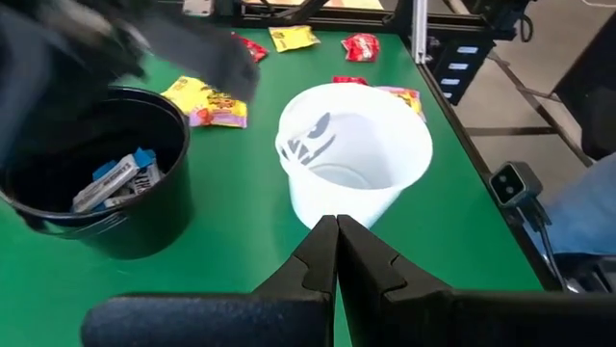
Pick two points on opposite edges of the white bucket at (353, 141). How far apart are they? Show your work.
Actual size ≈ 14.0 cm
Opposite edges: (279, 156), (431, 153)
Size in the image = √((431 − 279)² + (156 − 153)²) = 152 px
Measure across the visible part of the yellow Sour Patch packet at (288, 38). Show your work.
Actual size ≈ 8.0 cm
Opposite edges: (273, 40), (314, 36)
Size in the image = √((314 − 273)² + (40 − 36)²) = 41 px
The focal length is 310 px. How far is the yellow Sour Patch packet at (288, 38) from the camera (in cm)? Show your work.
Depth = focal length × actual size ÷ size in the image = 310 × 8.0 ÷ 41 = 60.5 cm
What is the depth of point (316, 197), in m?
0.288
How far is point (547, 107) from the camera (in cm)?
203.4
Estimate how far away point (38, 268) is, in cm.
29.9
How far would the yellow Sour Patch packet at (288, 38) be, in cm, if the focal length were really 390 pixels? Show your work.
Depth = focal length × actual size ÷ size in the image = 390 × 8.0 ÷ 41 = 76.1 cm
